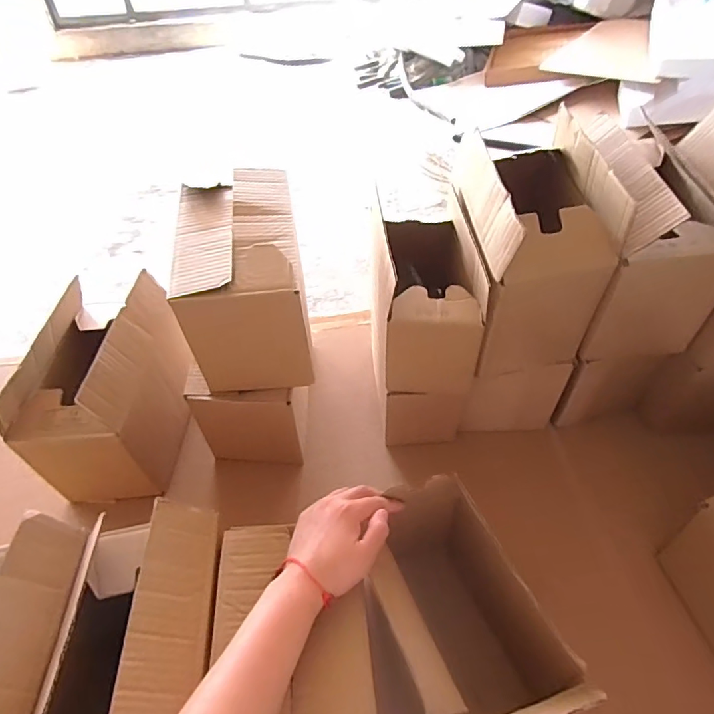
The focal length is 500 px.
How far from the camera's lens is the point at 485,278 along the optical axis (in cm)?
50.4

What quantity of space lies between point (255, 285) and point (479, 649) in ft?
1.49

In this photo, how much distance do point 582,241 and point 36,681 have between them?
2.053 feet

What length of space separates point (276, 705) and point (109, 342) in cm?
42.7

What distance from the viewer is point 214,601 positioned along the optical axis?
0.45 m

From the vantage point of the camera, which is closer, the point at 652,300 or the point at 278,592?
the point at 278,592

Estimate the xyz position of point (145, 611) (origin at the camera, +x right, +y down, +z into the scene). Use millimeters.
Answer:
(-173, 208, 408)

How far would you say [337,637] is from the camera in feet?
1.40

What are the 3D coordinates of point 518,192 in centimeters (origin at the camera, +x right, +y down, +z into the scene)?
(23.3, -23.8, 72.2)

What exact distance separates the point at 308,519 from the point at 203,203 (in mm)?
388

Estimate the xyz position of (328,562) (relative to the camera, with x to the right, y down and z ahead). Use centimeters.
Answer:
(-2.5, 17.7, 43.2)

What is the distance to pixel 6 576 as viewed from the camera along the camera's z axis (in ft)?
1.38

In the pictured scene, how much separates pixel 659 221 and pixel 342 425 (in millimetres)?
483

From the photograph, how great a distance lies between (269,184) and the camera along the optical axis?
0.61 meters

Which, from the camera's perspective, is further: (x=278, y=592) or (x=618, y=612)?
(x=618, y=612)

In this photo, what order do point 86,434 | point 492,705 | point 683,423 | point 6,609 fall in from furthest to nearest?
point 683,423 > point 86,434 > point 492,705 > point 6,609

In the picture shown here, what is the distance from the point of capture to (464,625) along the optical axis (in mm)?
550

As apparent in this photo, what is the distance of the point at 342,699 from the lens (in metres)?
0.40

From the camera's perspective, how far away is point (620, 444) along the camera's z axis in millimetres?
744

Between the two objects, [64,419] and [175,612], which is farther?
[64,419]

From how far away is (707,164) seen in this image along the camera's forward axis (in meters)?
0.58

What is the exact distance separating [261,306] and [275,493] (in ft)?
1.03

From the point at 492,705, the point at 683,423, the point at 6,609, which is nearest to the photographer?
the point at 6,609
